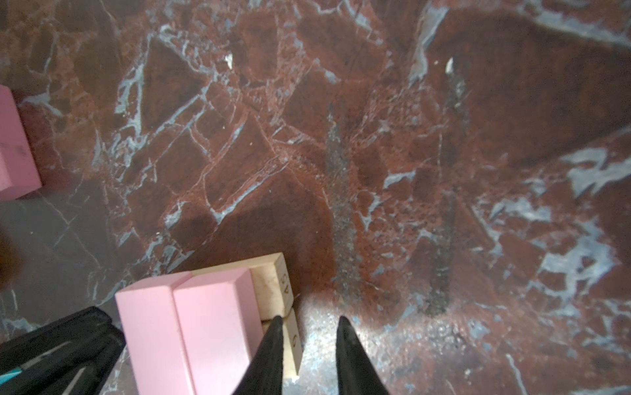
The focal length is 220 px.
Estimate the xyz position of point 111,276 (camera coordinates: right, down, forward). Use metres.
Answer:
(-0.120, 0.044, 0.136)

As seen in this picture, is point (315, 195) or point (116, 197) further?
point (116, 197)

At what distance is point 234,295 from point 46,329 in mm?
94

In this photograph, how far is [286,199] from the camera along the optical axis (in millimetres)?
113

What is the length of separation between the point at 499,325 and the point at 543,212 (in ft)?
0.16

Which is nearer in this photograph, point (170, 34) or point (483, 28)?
point (483, 28)

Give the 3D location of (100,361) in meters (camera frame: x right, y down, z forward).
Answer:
(-0.097, 0.071, 0.104)

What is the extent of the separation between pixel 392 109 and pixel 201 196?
10.5 cm

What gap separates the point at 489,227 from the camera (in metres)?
0.10

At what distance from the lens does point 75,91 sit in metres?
0.13

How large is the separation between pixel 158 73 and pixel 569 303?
0.22 m

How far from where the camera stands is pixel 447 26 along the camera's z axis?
9.5cm

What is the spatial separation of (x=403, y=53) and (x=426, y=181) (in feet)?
0.18

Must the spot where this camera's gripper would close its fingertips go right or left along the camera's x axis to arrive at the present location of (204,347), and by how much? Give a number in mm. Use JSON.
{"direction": "left", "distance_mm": 43}

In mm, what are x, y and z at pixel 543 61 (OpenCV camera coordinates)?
(95, -52, 90)

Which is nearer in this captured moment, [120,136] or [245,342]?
[245,342]

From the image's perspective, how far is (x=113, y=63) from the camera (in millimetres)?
125

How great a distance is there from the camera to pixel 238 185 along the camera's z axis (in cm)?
11.7

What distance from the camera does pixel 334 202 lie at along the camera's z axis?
10.9 centimetres

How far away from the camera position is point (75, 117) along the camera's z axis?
0.13m

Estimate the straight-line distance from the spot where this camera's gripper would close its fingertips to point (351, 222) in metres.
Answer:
0.05

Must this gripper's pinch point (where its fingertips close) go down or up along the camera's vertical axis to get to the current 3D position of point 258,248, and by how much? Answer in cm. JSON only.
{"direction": "up", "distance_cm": 2.6}

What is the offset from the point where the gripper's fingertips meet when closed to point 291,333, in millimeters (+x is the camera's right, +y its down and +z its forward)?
(-7, 9, 11)

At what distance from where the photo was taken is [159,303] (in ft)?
0.32

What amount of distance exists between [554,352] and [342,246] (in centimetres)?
10.0
